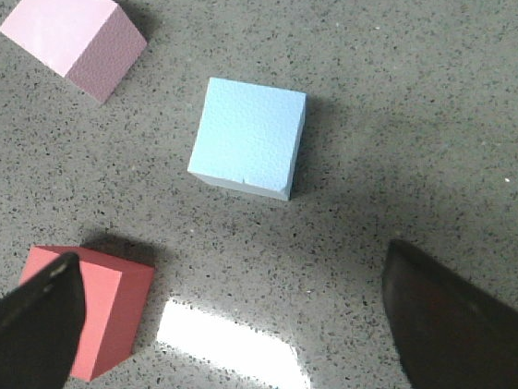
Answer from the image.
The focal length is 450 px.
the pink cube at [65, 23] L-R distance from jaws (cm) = left: 11.3
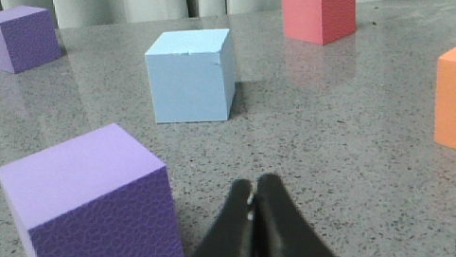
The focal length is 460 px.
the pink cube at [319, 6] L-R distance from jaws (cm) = right: 6.7
